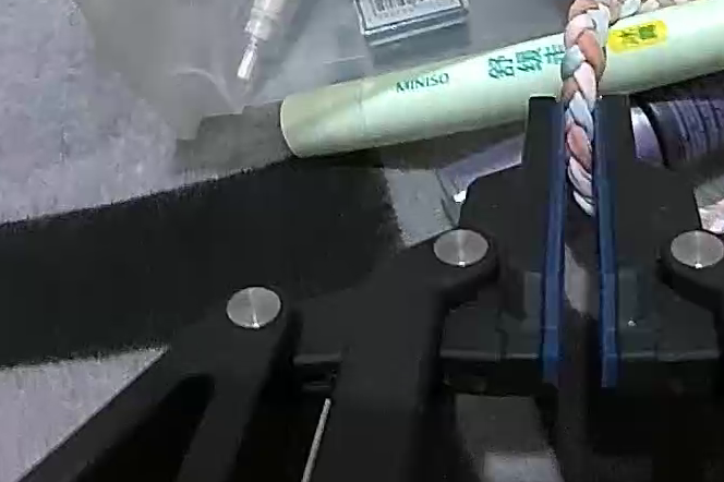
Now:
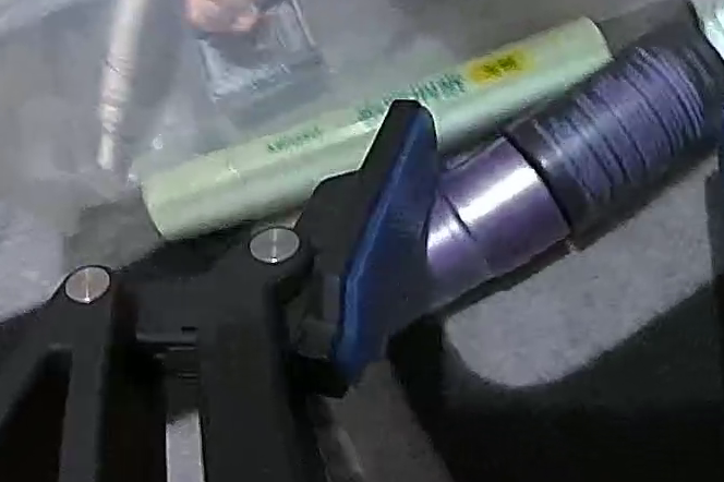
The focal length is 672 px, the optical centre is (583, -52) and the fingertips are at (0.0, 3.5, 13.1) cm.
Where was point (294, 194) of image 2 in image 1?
[420, 130]
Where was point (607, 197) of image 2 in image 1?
[702, 156]
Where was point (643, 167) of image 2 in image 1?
out of view
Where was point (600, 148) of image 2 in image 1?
[708, 118]
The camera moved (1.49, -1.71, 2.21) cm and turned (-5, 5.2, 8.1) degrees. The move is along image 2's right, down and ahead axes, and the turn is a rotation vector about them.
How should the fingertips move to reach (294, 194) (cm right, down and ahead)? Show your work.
Same point in image 1: (420, 130)
Lens distortion: too large to triangulate
Depth by eye: about 12.0 cm
Right of the camera: about -5.8 cm
Down from the camera: about 5.0 cm
Offset = (right, down, depth) - fingertips = (-5.8, 5.0, 12.0) - (0.0, 3.5, 13.1) = (-5.8, 1.5, -1.1) cm
Between the fingers? no
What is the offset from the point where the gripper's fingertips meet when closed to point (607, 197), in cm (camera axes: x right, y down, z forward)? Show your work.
Same point in image 1: (702, 156)
Lens distortion: small
With the camera's turn undone = (702, 156) rotated by (5, -5.2, -8.1) degrees = (661, 77)
Shift in y = 77 - 197 = -120 px
Pixels from centre = 77 - (-52) = 129 px
Depth = (focal length * move down - pixels from centre * move ahead) / shift = (672 * (-1.71) - 129 * 2.21) / (-120) = (-1149.12 - 285.09) / (-120) = -1434.21 / (-120) = 12.0 cm
Right of the camera: about 0.5 cm
Down from the camera: about 4.7 cm
Offset = (right, down, depth) - fingertips = (0.5, 4.7, 12.0) - (0.0, 3.5, 13.1) = (0.5, 1.2, -1.1) cm
Between the fingers? yes
